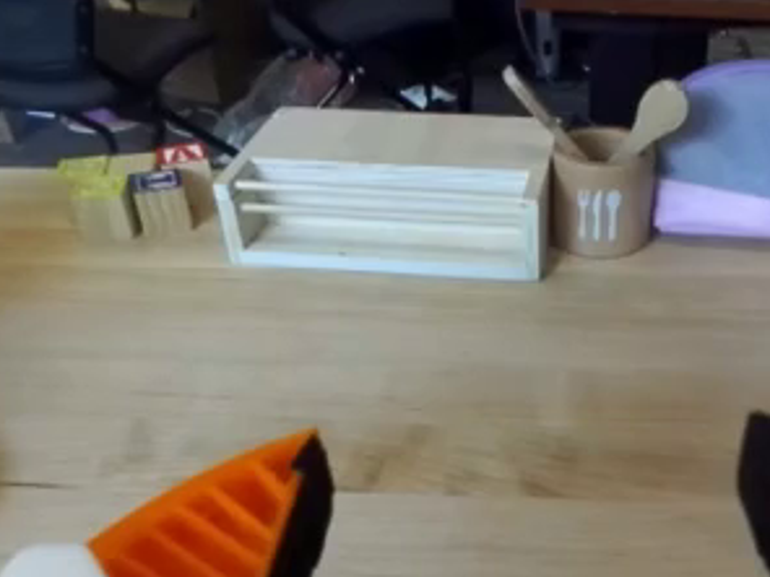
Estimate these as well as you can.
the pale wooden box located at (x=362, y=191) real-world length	7.5 inches
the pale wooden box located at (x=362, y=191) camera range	22.1 inches
